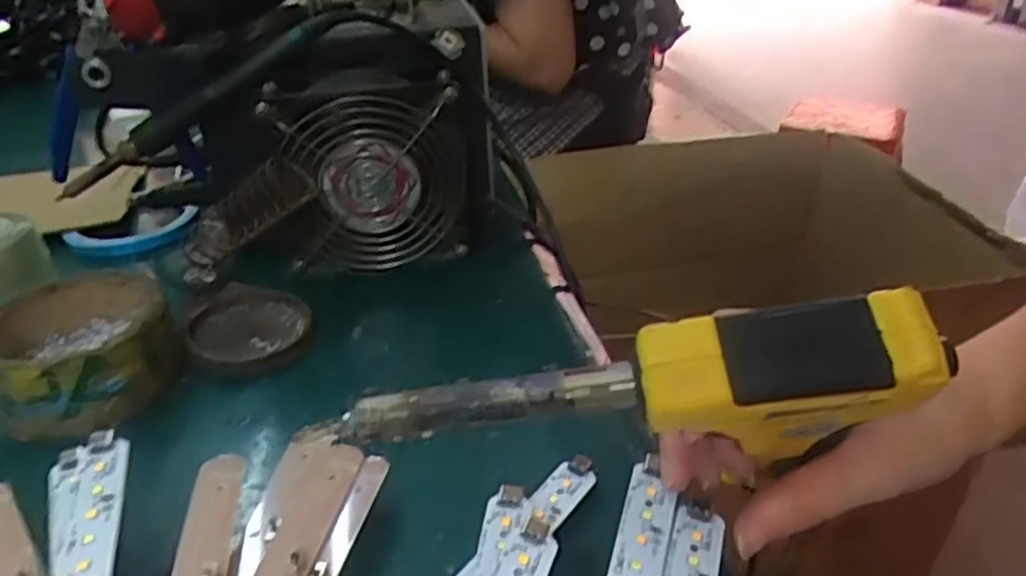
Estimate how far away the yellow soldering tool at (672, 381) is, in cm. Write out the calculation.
Edge pixels: (306, 431), (946, 340)
True size across the line of sight ≈ 18.8 cm
Size in the image = sqrt((946 - 306)^2 + (431 - 340)^2) = 646 px
Focal length ≈ 720 px
Depth = focal length * true size / size in the image = 720 * 18.8 / 646 = 21.0 cm
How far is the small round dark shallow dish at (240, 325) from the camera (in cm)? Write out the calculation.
Edge pixels: (184, 330), (312, 330)
True size across the line of sight ≈ 7.2 cm
Size in the image = 312 - 184 = 128 px
Depth = focal length * true size / size in the image = 720 * 7.2 / 128 = 40.5 cm
